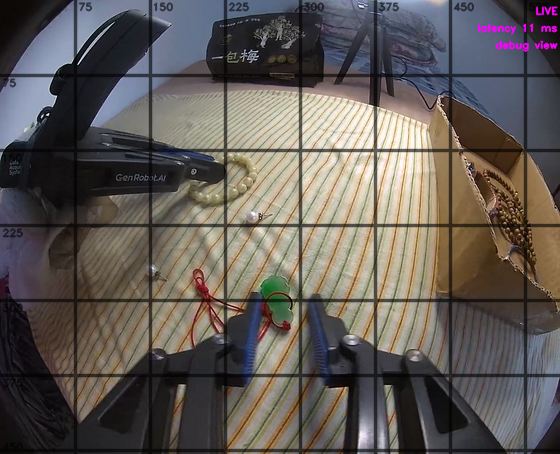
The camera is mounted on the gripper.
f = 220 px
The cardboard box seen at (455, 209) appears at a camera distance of 0.11 m.
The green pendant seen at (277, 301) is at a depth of 0.12 m.
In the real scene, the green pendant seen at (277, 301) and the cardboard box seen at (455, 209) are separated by 0.13 m, point to point.
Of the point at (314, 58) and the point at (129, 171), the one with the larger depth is the point at (314, 58).
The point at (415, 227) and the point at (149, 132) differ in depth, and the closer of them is the point at (415, 227).
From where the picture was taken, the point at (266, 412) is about 0.09 m away.
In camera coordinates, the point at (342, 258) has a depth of 0.13 m.
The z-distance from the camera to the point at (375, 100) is 0.26 m.
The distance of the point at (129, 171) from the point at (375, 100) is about 0.33 m.
